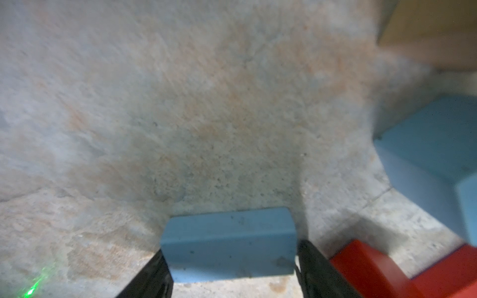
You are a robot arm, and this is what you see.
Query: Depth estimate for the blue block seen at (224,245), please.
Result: 0.074 m.
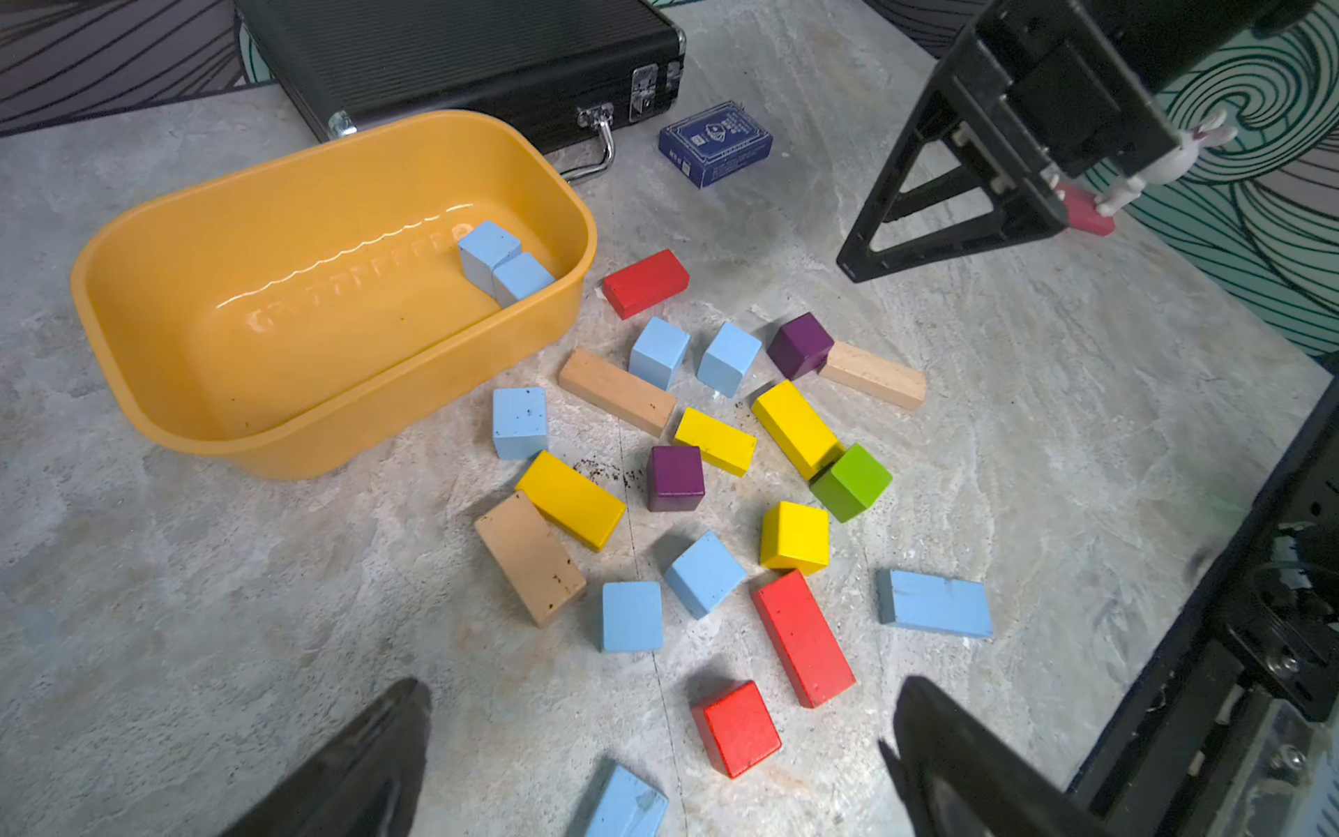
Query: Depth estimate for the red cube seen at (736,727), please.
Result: 0.219 m.
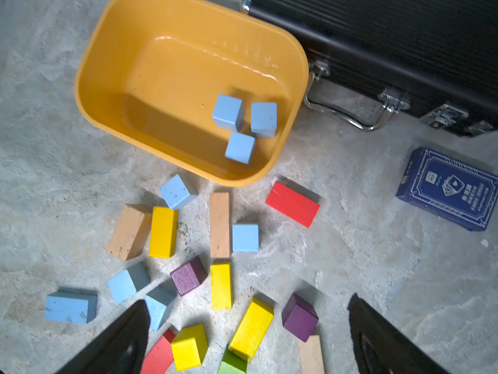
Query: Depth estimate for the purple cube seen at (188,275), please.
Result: 0.250 m.
